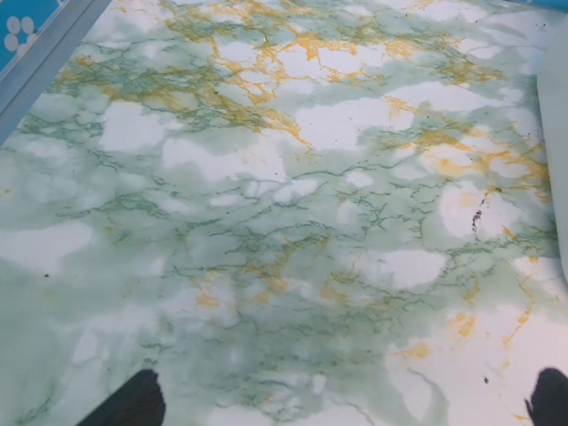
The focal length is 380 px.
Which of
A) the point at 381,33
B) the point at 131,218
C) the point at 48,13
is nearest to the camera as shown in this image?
the point at 131,218

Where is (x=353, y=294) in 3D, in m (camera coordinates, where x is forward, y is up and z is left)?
(0.229, -0.044, -0.043)

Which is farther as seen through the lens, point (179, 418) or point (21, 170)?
point (21, 170)

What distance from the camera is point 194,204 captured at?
0.842ft

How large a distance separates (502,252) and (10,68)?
16.83 inches

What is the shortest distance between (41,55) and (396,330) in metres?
0.354

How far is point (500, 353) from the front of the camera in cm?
21.3

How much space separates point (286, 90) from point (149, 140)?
105 mm

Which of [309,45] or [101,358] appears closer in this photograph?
[101,358]

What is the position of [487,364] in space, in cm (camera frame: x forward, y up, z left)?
(21.1, -8.0, -11.7)

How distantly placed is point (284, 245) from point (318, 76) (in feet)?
0.463

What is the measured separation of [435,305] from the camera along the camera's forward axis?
0.225 meters

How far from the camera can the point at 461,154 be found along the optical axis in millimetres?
271

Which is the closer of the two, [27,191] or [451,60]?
[27,191]

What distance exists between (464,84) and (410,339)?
0.679ft

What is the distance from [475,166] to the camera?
0.267 metres

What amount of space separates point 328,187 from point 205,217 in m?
0.082

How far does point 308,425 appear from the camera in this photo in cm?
20.3

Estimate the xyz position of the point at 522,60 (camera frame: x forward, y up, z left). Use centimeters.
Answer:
(31.6, 13.2, -22.1)

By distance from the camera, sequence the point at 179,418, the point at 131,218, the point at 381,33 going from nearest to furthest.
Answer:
the point at 179,418 → the point at 131,218 → the point at 381,33

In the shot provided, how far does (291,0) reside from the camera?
0.348 meters

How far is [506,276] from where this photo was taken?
231mm

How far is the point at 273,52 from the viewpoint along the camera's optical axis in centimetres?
31.7
